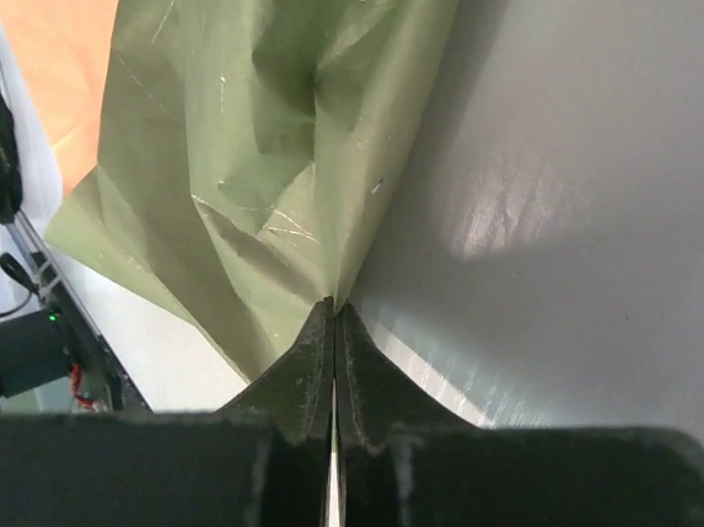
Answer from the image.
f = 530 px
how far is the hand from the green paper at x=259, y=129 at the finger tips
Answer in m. 0.054
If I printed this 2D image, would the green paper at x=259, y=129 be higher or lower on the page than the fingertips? higher
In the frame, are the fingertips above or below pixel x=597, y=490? above
